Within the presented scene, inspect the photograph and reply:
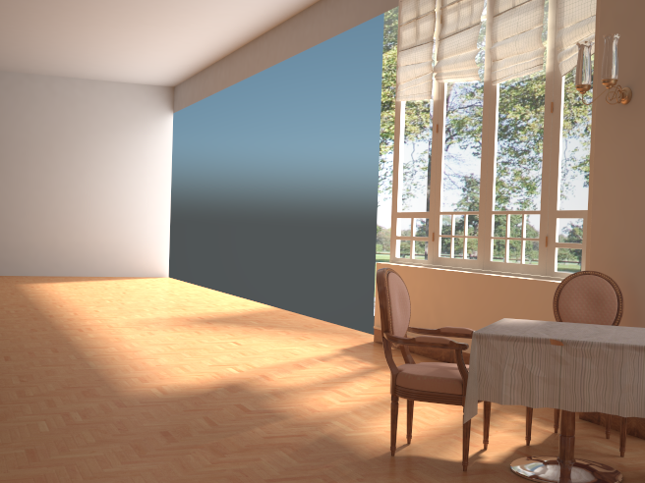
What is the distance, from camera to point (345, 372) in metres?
6.83

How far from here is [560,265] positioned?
638 centimetres

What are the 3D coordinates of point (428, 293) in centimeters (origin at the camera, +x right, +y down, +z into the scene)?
(95, 46, 782)

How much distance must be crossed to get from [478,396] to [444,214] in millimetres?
4101

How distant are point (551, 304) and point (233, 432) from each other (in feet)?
8.72

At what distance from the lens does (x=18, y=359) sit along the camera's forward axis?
6898 mm

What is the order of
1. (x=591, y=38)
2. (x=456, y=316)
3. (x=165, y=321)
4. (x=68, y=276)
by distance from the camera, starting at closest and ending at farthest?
(x=591, y=38) < (x=456, y=316) < (x=165, y=321) < (x=68, y=276)

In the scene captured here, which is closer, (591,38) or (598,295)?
(598,295)

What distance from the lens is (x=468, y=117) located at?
7586 mm

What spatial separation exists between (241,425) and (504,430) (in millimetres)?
1504

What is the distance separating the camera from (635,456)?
448 cm

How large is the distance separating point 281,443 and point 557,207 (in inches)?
119

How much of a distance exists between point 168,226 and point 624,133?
46.4 ft

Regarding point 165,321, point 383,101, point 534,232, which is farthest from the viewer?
point 383,101

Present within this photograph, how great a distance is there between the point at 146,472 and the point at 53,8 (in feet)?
30.9

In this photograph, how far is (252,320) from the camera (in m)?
10.4

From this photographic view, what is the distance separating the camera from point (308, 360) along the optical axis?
7.37 metres

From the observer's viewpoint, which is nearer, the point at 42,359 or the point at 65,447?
the point at 65,447

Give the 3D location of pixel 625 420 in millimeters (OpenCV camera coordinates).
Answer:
(1549, 917, 4459)

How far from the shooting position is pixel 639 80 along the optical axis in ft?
16.4

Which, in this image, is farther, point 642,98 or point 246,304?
point 246,304

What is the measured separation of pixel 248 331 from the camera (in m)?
9.31

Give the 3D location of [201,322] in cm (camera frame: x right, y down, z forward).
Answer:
(-140, 93, 1001)
